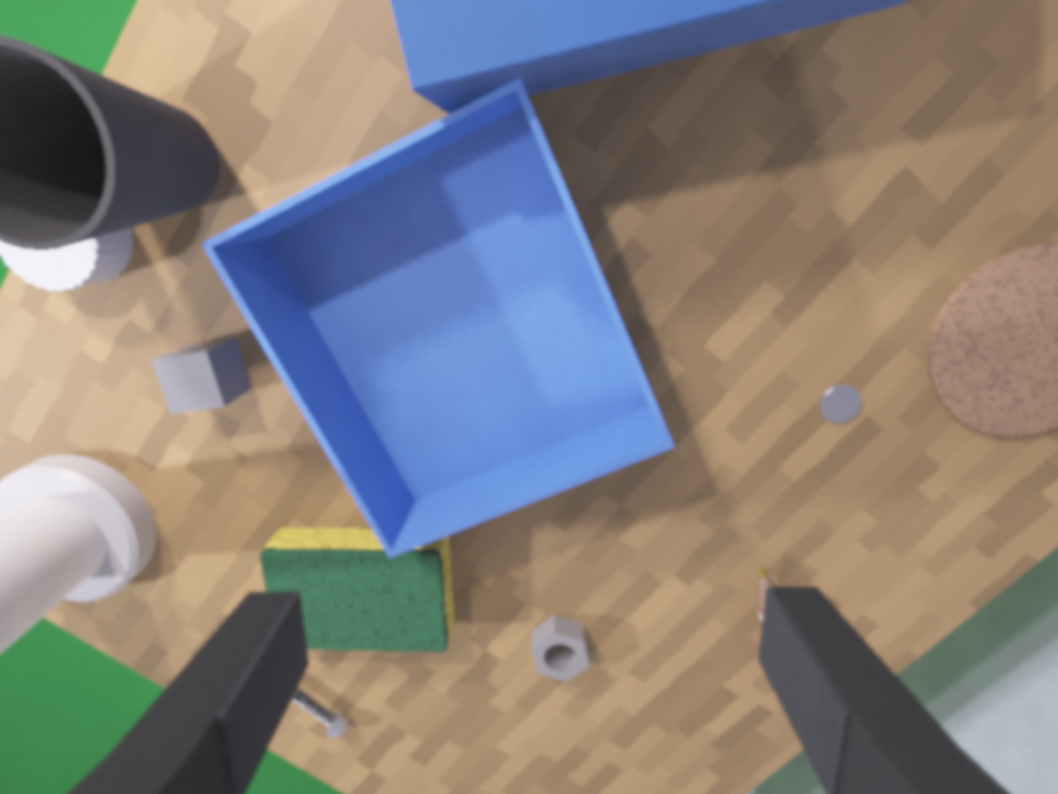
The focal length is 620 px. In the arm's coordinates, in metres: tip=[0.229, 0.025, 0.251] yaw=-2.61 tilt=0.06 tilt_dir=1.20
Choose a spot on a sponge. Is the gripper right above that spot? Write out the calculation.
Sponge: at (363, 589)
Where the gripper would land: (553, 315)
Offset right in the image ≈ -0.107 m
Offset up in the image ≈ -0.153 m
Image right, in the arm's axes = (cos(yaw), sin(yaw)) = (cos(-2.61), sin(-2.61)) = (-0.862, -0.507)
Image up, in the arm's axes = (-sin(yaw), cos(yaw)) = (0.507, -0.862)
Move = offset right * image right + offset up * image up = -0.107 * (-0.862, -0.507) + (-0.153) * (0.507, -0.862) = (0.015, 0.186) m
New position = tip + move = (0.229, 0.025) + (0.015, 0.186) = (0.244, 0.211) m
Distance to move = sqrt(0.015^2 + 0.186^2) = 0.187 m
Lined up (within 0.02 m)? 0.187 >= 0.02, so no
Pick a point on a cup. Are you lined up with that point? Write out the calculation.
Cup: at (51, 146)
Where the gripper would land: (553, 315)
Offset right in the image ≈ -0.219 m
Offset up in the image ≈ 0.083 m
Image right, in the arm's axes = (cos(yaw), sin(yaw)) = (cos(-2.61), sin(-2.61)) = (-0.862, -0.507)
Image up, in the arm's axes = (-sin(yaw), cos(yaw)) = (0.507, -0.862)
Move = offset right * image right + offset up * image up = -0.219 * (-0.862, -0.507) + 0.083 * (0.507, -0.862) = (0.231, 0.039) m
New position = tip + move = (0.229, 0.025) + (0.231, 0.039) = (0.460, 0.064) m
Distance to move = sqrt(0.231^2 + 0.039^2) = 0.234 m
Lined up (within 0.02 m)? 0.234 >= 0.02, so no
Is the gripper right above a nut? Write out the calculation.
Nut: at (559, 659)
Where the gripper would land: (553, 315)
Offset right in the image ≈ 0.004 m
Offset up in the image ≈ -0.217 m
Image right, in the arm's axes = (cos(yaw), sin(yaw)) = (cos(-2.61), sin(-2.61)) = (-0.862, -0.507)
Image up, in the arm's axes = (-sin(yaw), cos(yaw)) = (0.507, -0.862)
Move = offset right * image right + offset up * image up = 0.004 * (-0.862, -0.507) + (-0.217) * (0.507, -0.862) = (-0.113, 0.185) m
New position = tip + move = (0.229, 0.025) + (-0.113, 0.185) = (0.116, 0.210) m
Distance to move = sqrt((-0.113)^2 + 0.185^2) = 0.217 m
Lined up (within 0.02 m)? 0.217 >= 0.02, so no
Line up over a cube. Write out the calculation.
Cube: at (202, 375)
Where the gripper would land: (553, 315)
Offset right in the image ≈ -0.177 m
Offset up in the image ≈ -0.026 m
Image right, in the arm's axes = (cos(yaw), sin(yaw)) = (cos(-2.61), sin(-2.61)) = (-0.862, -0.507)
Image up, in the arm's axes = (-sin(yaw), cos(yaw)) = (0.507, -0.862)
Move = offset right * image right + offset up * image up = -0.177 * (-0.862, -0.507) + (-0.026) * (0.507, -0.862) = (0.139, 0.112) m
New position = tip + move = (0.229, 0.025) + (0.139, 0.112) = (0.368, 0.137) m
Distance to move = sqrt(0.139^2 + 0.112^2) = 0.179 m
Lined up already (within 0.02 m)? 0.179 >= 0.02, so no
